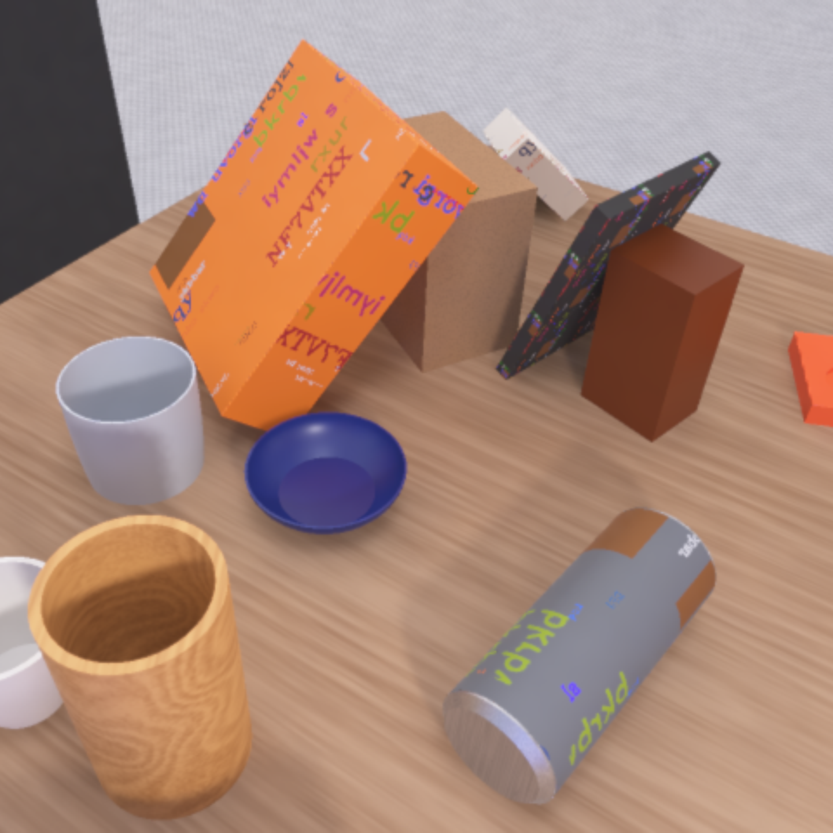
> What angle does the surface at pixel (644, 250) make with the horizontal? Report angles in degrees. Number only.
0
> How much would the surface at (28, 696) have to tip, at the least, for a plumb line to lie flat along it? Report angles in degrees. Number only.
9
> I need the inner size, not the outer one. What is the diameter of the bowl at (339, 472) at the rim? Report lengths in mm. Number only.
80
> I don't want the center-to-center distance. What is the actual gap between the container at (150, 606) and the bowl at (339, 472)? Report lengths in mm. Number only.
76
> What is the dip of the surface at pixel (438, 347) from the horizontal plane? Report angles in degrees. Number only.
90
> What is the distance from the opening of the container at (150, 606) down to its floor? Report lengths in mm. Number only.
101
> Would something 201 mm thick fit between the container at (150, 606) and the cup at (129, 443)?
No
